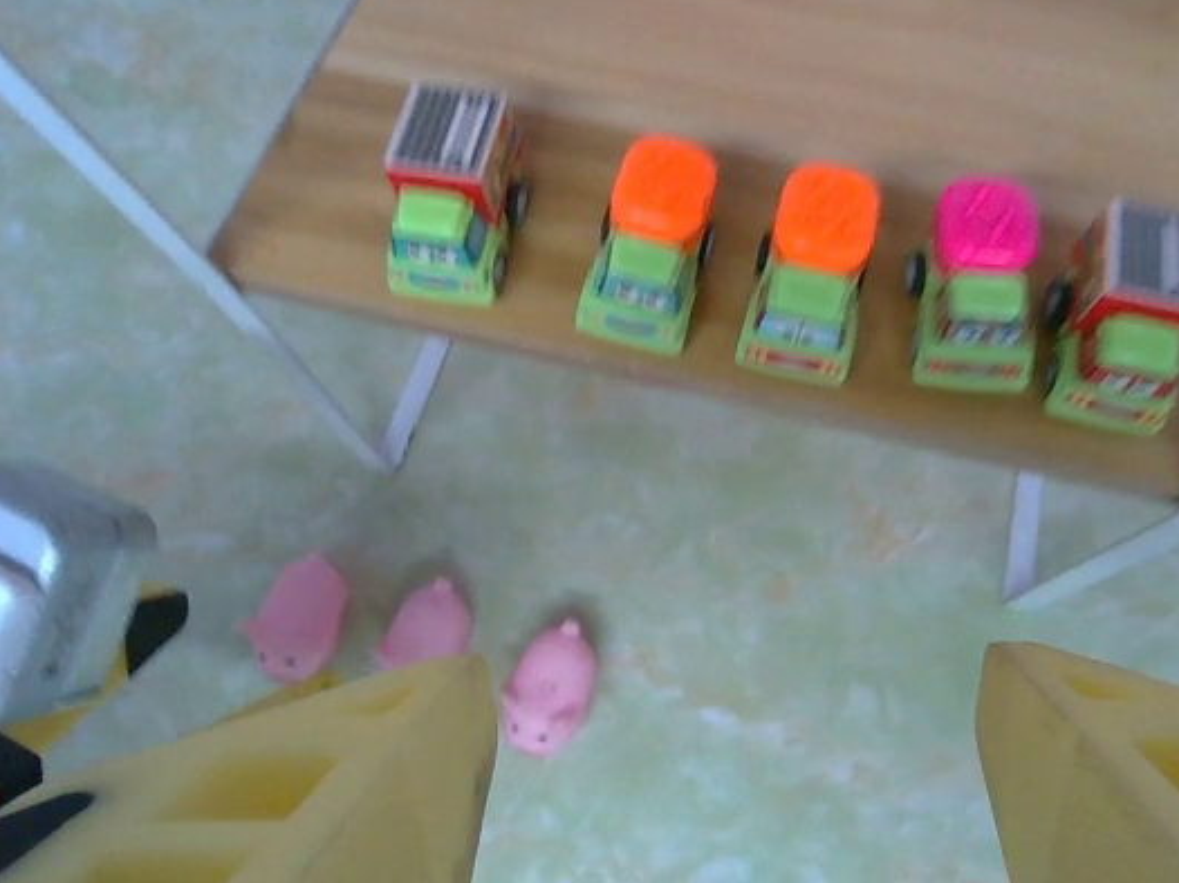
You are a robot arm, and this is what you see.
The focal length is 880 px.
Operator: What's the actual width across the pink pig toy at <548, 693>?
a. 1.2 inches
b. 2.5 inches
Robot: a. 1.2 inches
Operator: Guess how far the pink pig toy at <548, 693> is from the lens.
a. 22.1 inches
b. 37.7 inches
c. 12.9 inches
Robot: c. 12.9 inches
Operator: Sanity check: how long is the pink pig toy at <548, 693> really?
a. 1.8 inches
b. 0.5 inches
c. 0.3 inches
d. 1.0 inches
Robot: a. 1.8 inches
